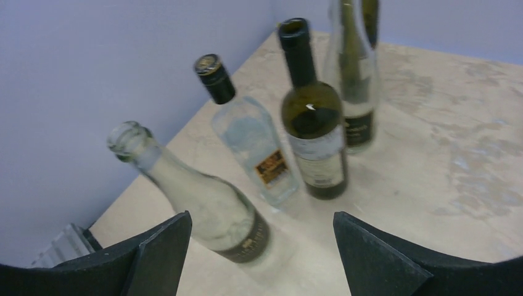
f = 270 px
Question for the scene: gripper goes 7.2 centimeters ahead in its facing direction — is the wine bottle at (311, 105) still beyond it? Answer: Yes.
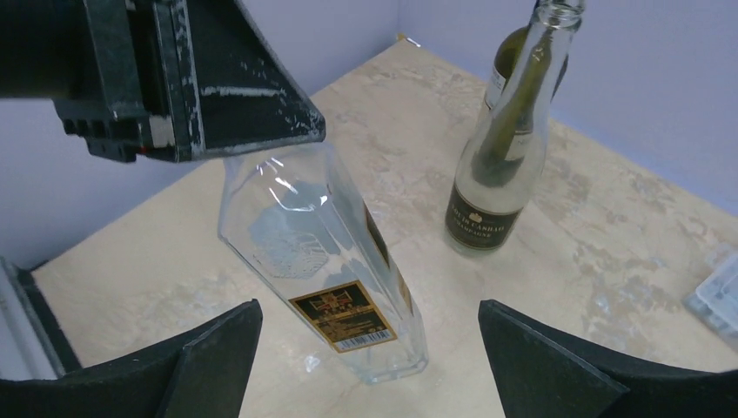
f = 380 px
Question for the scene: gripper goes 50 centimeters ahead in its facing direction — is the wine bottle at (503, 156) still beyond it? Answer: No.
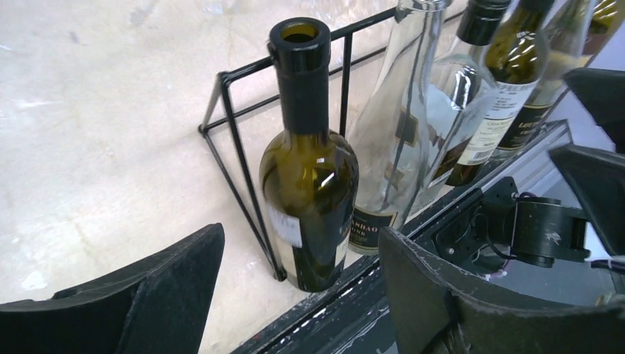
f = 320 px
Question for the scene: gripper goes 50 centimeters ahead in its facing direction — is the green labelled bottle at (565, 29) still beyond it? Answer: No.
